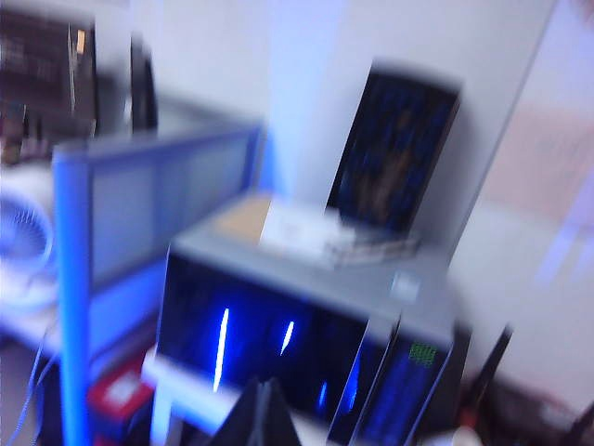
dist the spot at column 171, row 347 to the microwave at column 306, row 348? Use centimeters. About 24.7 centimeters apart.
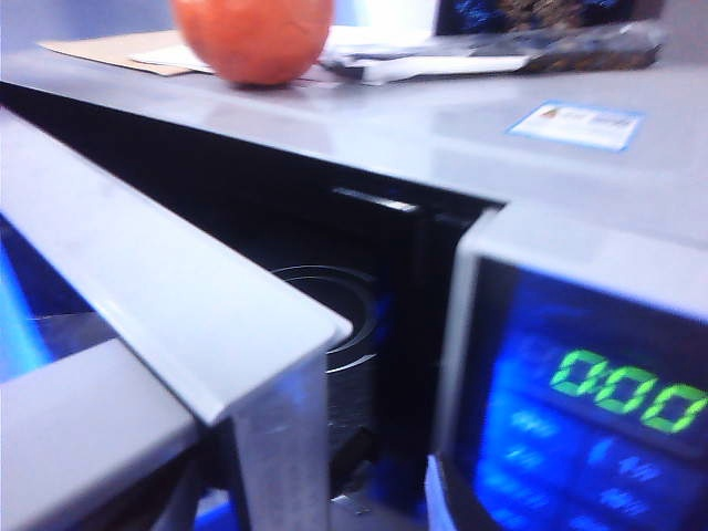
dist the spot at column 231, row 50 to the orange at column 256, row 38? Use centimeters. About 1.4 centimeters apart.
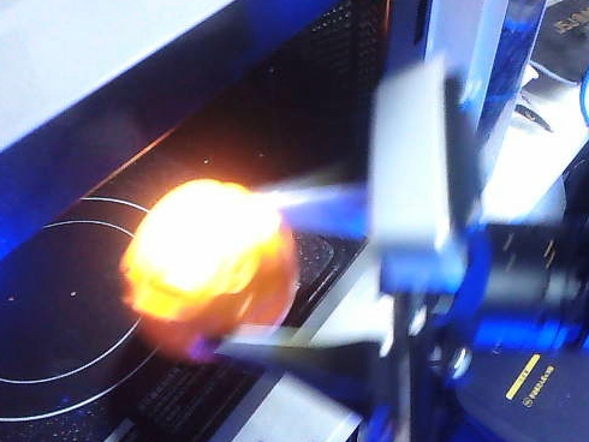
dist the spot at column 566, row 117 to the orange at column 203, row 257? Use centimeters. About 41.7 centimeters apart.
